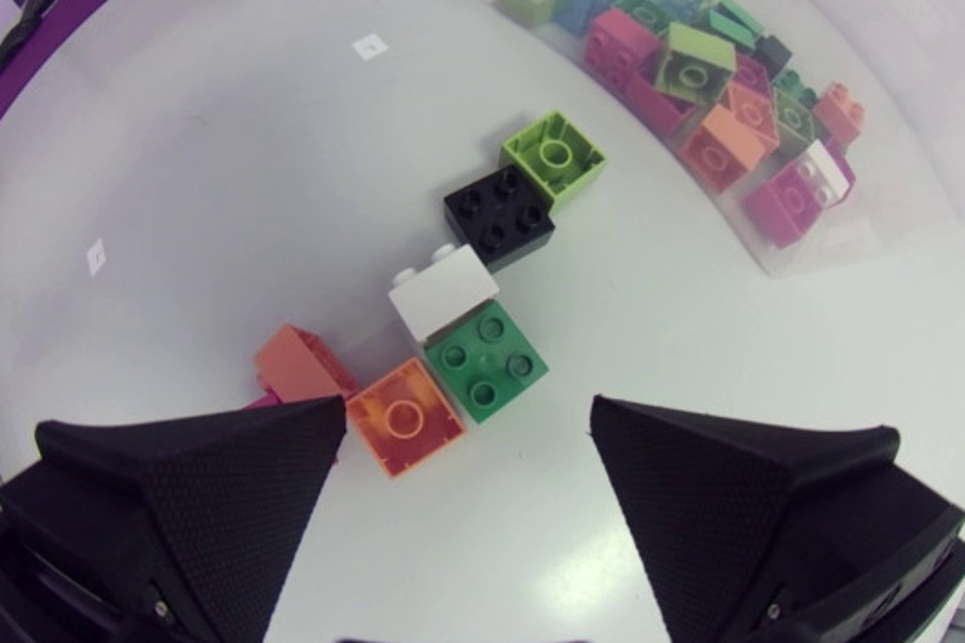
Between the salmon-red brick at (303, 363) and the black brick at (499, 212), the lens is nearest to the salmon-red brick.
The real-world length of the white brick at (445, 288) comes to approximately 3.2 centimetres.
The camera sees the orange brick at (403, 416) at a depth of 13.8 centimetres.
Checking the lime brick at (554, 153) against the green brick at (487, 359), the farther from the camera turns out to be the lime brick.
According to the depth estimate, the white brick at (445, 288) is 13.4 centimetres from the camera.
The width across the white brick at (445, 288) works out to 1.9 centimetres.
